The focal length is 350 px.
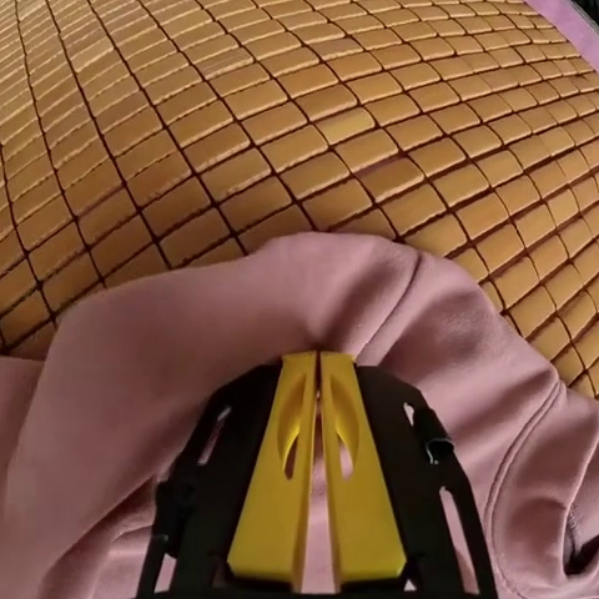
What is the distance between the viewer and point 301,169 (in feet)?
0.650

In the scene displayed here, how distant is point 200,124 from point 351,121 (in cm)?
9.4

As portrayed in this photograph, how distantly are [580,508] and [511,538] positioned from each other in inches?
2.15

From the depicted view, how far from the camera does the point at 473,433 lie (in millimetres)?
157

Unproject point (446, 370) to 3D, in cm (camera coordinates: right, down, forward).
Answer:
(7.2, 3.3, 15.9)

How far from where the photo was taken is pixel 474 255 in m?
0.192

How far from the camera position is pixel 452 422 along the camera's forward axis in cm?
15.8

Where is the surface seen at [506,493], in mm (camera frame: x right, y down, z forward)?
(114, 103, 151)

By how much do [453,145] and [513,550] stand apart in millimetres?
253

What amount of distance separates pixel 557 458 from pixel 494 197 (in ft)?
0.540

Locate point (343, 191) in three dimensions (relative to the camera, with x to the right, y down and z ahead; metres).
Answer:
(0.025, -0.062, 0.195)

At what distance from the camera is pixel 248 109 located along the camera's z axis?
207 mm

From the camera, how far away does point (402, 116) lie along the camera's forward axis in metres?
0.214

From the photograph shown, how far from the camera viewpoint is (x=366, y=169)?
7.91 inches

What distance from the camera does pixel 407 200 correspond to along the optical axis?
197mm

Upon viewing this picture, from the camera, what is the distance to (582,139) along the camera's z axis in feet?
0.743

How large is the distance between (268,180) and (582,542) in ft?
0.981
